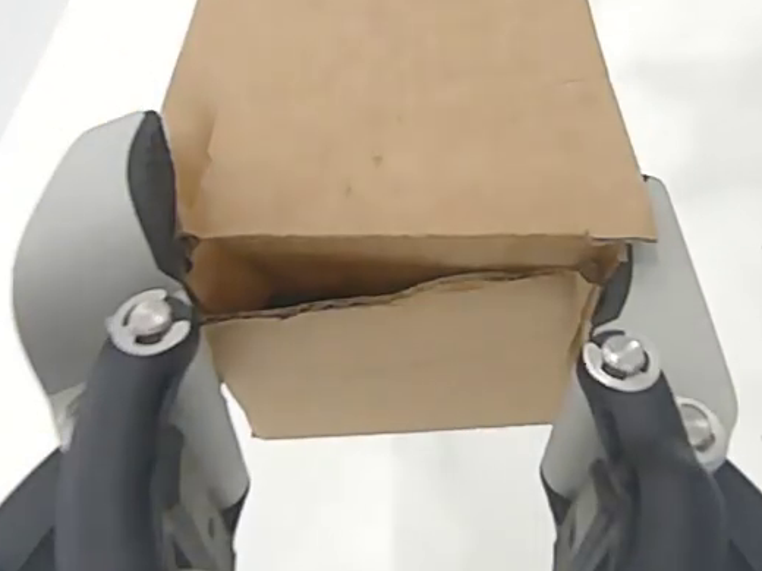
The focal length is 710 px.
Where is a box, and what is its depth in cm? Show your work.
Location: (415, 193)
Edge pixels: (179, 202), (641, 180)
Span in the image = sqrt((641 - 179)^2 + (202 - 180)^2) = 463 px
Real span: about 7.3 cm
Depth = focal length * real span / span in the image = 710 * 7.3 / 463 = 11.2 cm
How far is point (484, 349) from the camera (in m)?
0.124
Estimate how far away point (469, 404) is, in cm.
14.0
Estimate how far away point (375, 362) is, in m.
0.125
